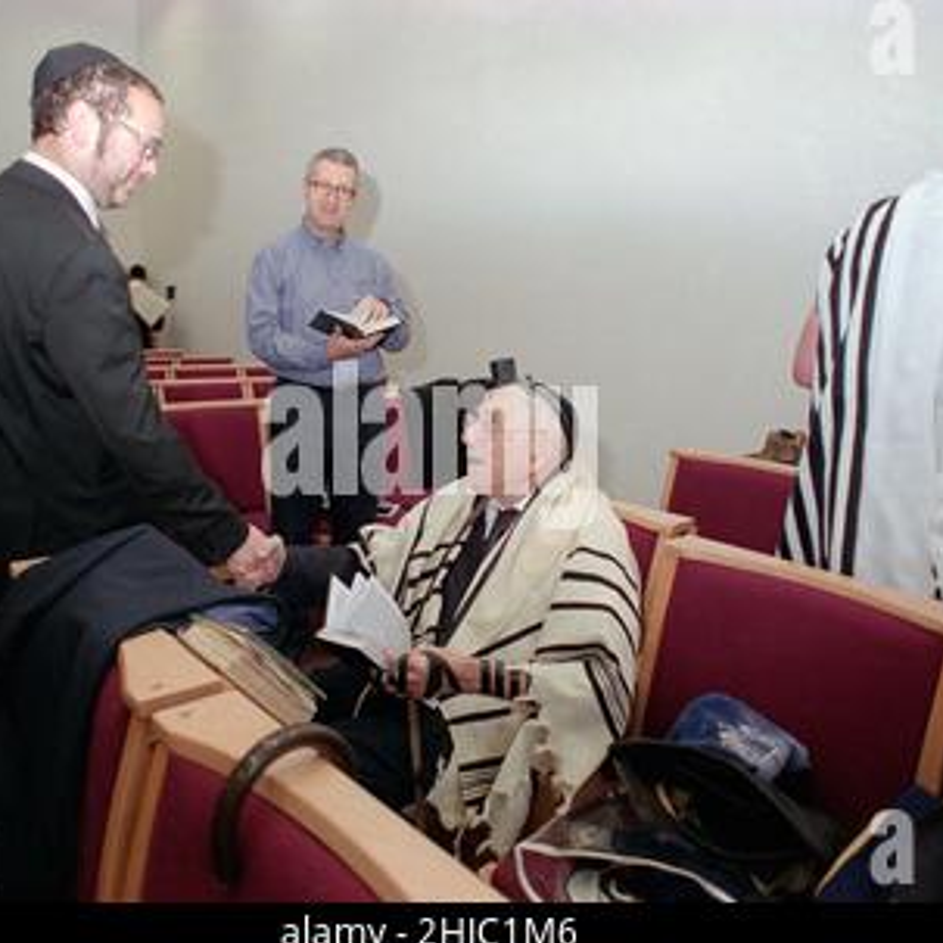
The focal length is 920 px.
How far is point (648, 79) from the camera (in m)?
3.359
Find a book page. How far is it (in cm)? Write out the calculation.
Pixel: (365, 620)
Opposite edges: (328, 589), (406, 652)
Size in pixels = sqrt((406 - 328)**2 + (652 - 589)**2) = 100 px
Actual size ~ 16.7 cm
Distance from the camera = focal length * actual size / size in pixels = 920 * 16.7 / 100 = 153.6 cm
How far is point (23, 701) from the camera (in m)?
1.209
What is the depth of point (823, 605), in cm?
140.8
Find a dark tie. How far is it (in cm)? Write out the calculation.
Pixel: (471, 561)
Opposite edges: (440, 623), (502, 511)
Size in pixels = sqrt((502 - 440)**2 + (623 - 511)**2) = 128 px
Actual size ~ 26.0 cm
Distance from the camera = focal length * actual size / size in pixels = 920 * 26.0 / 128 = 186.9 cm
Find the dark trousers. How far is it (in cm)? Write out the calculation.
Pixel: (331, 452)
Opposite edges: (309, 543), (340, 390)
Size in pixels = sqrt((340 - 309)**2 + (543 - 390)**2) = 156 px
Actual size ~ 51.9 cm
Distance from the camera = focal length * actual size / size in pixels = 920 * 51.9 / 156 = 306.1 cm
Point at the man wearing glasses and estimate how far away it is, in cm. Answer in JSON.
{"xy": [48, 368], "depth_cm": 184.0}
